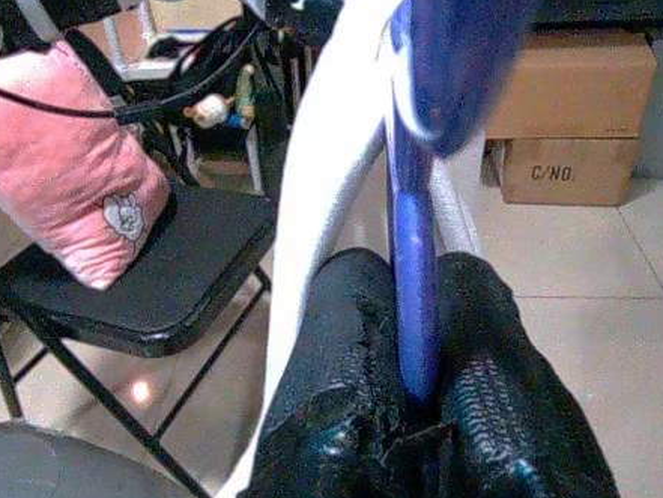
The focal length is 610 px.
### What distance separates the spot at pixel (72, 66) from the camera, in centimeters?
Roughly 84.1 centimeters.

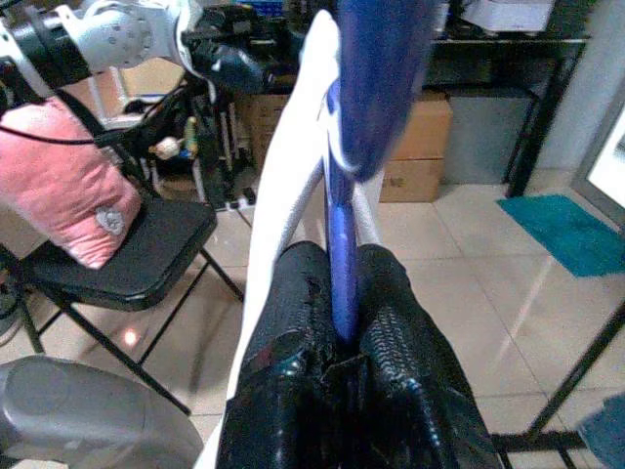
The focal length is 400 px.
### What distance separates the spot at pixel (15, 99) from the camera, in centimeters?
Roughly 33.7 centimeters.

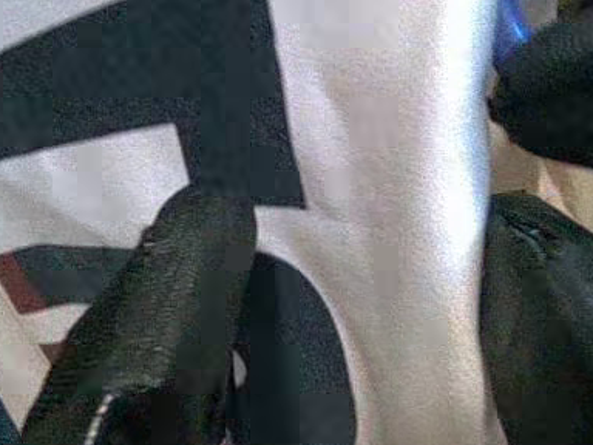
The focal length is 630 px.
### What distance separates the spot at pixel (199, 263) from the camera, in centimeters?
Roughly 7.6 centimeters.

